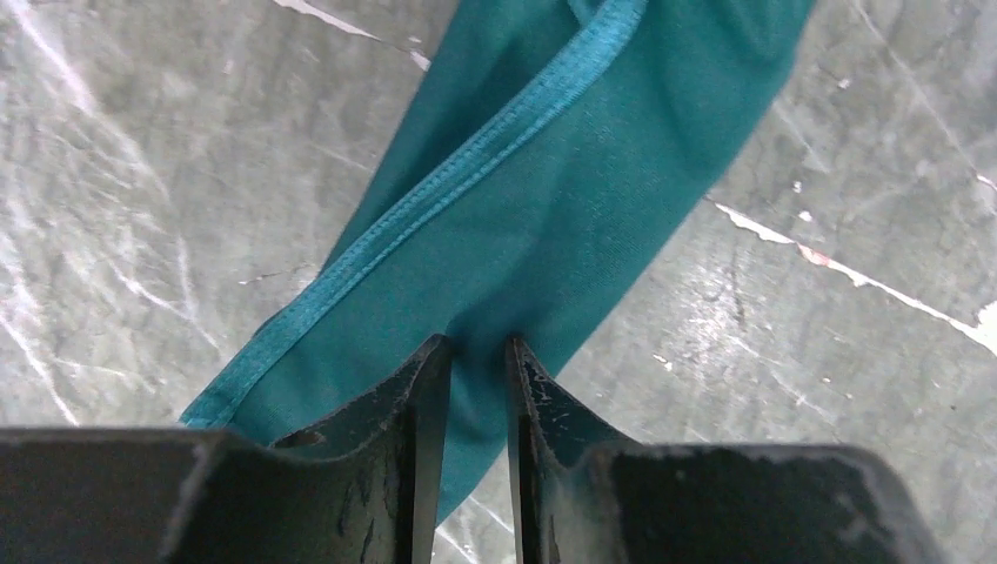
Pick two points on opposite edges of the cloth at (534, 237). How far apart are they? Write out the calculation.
Physical size ~ 8.3 cm
Opposite edges: (393, 142), (621, 296)
Size in pixels = sqrt((621 - 393)**2 + (296 - 142)**2) = 275 px
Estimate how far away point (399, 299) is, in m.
0.159
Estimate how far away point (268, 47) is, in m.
0.151
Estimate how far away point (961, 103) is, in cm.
13.4
